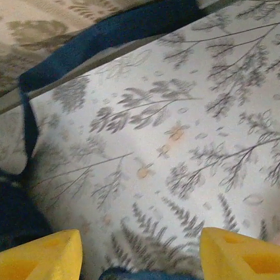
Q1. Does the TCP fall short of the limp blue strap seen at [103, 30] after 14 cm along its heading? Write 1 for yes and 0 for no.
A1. 1

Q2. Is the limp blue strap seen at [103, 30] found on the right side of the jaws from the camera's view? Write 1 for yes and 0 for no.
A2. 0

